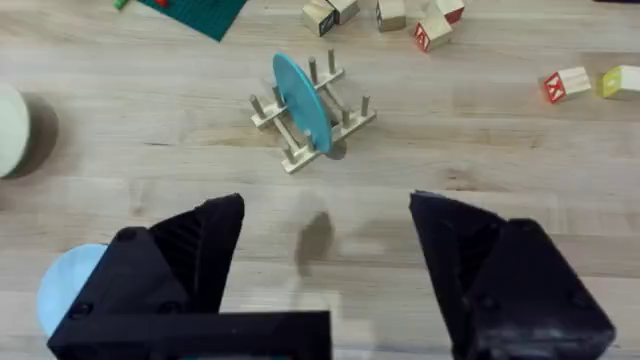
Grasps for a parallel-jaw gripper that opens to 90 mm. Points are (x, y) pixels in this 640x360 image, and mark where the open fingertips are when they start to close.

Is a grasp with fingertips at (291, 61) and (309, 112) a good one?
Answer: No

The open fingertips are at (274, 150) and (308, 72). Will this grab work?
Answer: Yes

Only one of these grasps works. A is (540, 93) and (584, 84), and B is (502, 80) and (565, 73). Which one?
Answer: A

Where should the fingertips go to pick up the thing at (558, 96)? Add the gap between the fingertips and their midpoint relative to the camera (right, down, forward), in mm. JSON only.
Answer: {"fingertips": [[553, 61], [567, 118]], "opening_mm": 75, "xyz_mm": [286, -104, 444]}

